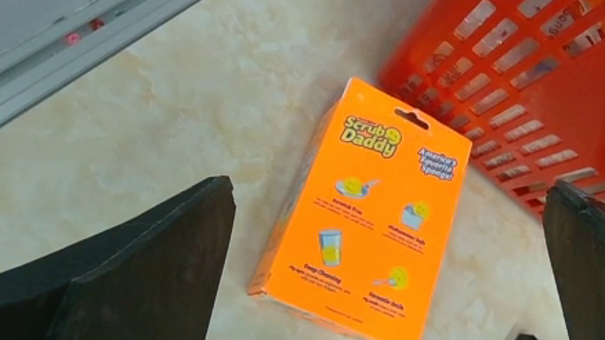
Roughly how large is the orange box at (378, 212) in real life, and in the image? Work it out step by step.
Actual size ≈ 15.2 cm
Edges: (329, 326), (422, 111)
Apparent size = sqrt((422 - 329)^2 + (326 - 111)^2) = 234 px
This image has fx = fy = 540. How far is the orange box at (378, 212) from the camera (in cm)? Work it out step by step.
Distance from the camera = focal length * actual size / apparent size = 540 * 15.2 / 234 = 35.1 cm
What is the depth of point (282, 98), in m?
0.381
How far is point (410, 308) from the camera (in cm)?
32.5
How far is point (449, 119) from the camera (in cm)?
38.3
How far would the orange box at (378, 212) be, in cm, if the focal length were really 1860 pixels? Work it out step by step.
Distance from the camera = focal length * actual size / apparent size = 1860 * 15.2 / 234 = 120.8 cm
